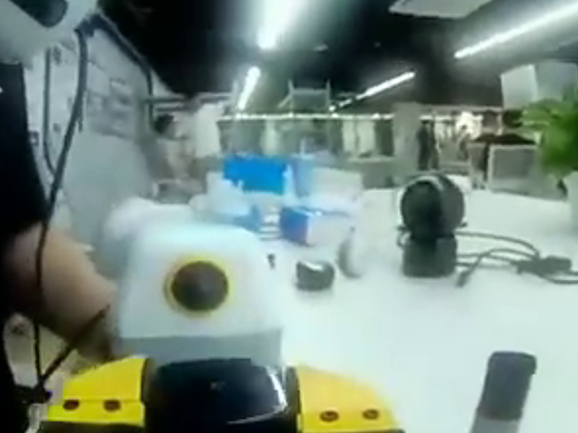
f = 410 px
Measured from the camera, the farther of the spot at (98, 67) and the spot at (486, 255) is the spot at (98, 67).
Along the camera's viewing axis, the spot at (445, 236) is 0.5 m out.
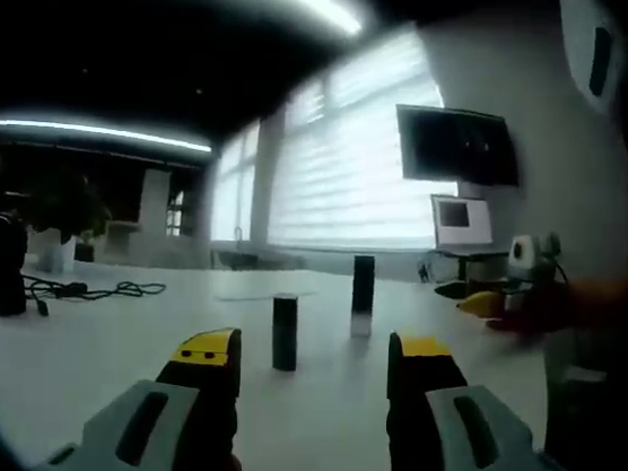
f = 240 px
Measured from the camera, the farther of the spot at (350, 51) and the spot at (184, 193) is the spot at (184, 193).
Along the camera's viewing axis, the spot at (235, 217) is 3.3 m out.
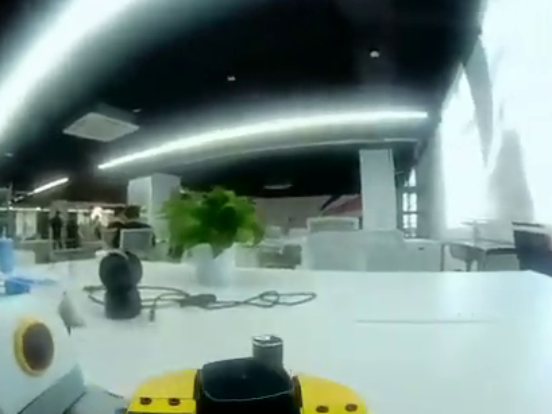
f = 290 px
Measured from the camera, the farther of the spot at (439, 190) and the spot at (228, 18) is the spot at (439, 190).
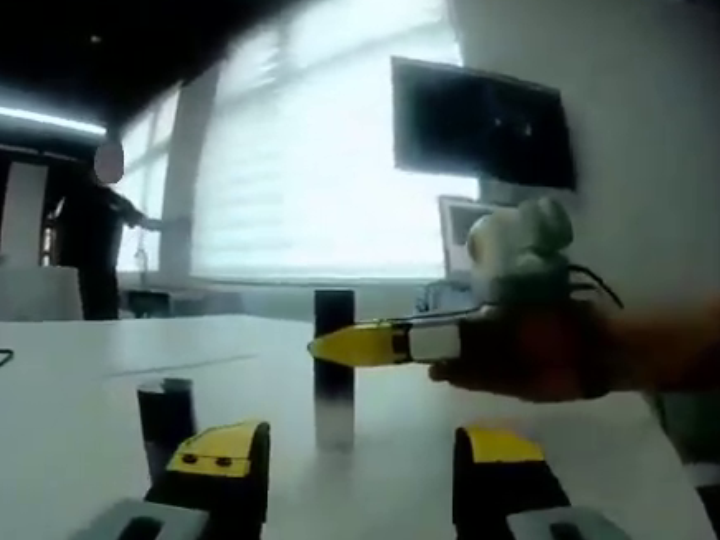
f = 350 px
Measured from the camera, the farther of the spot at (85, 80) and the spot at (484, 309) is the spot at (85, 80).
